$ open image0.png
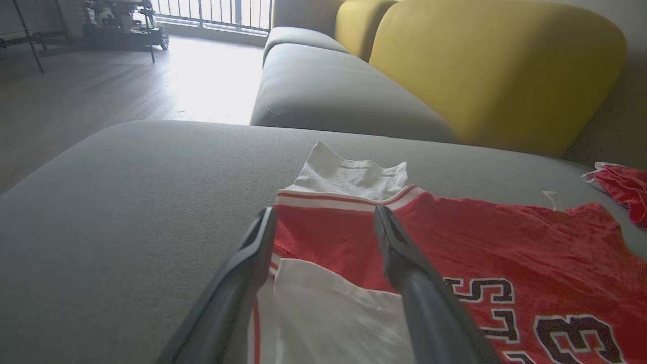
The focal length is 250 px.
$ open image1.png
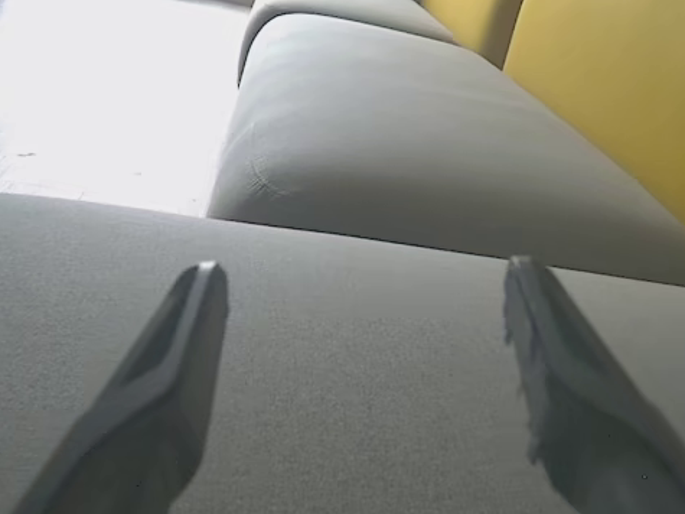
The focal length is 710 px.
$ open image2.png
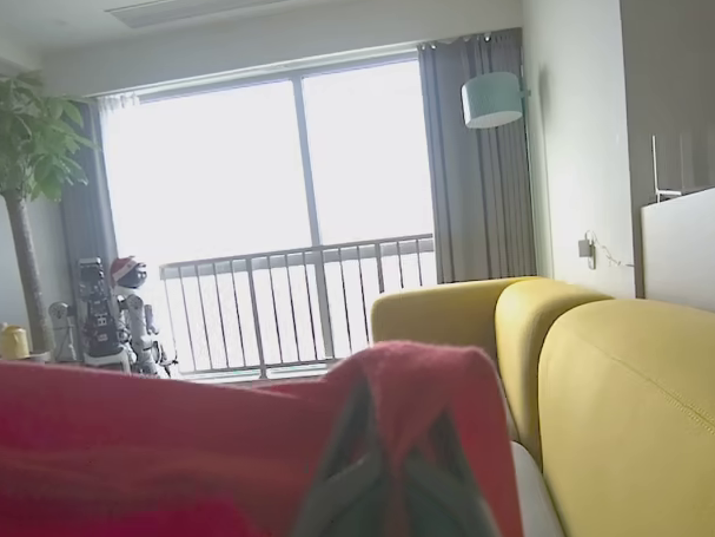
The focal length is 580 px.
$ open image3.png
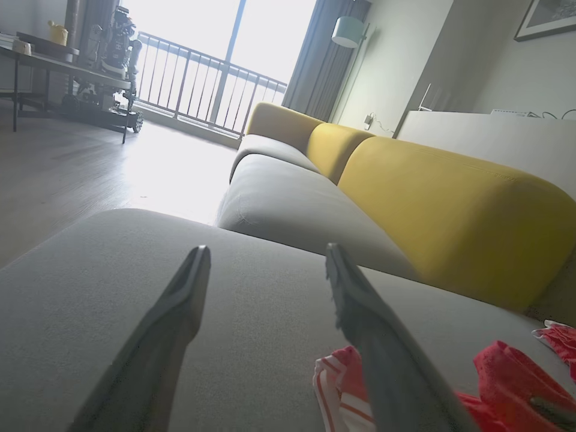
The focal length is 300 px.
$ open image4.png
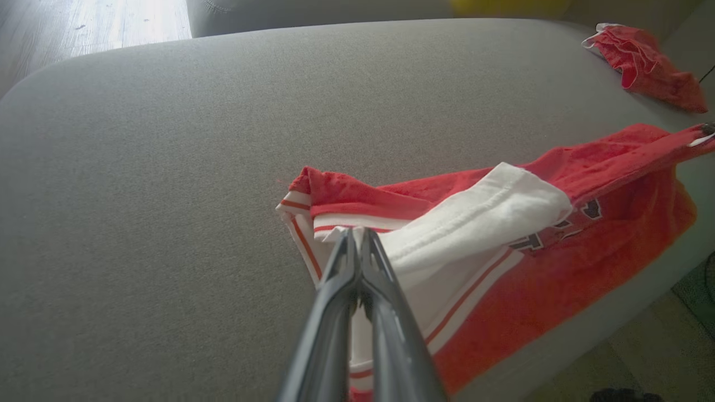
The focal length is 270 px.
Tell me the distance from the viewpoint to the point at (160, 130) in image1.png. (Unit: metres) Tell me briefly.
1.658 metres.
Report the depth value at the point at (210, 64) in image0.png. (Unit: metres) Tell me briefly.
The camera is 2.003 metres from the point at (210, 64) in image0.png.
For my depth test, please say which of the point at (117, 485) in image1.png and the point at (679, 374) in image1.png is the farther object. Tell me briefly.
The point at (679, 374) in image1.png is further.
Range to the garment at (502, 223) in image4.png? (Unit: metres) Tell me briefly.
I'd say 0.135 metres.
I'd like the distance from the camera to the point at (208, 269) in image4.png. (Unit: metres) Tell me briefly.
The camera is 0.185 metres from the point at (208, 269) in image4.png.
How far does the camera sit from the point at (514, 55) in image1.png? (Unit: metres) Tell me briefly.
Somewhere near 1.554 metres.
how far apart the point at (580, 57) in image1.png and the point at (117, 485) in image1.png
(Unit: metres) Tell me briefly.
I'd say 1.307 metres.
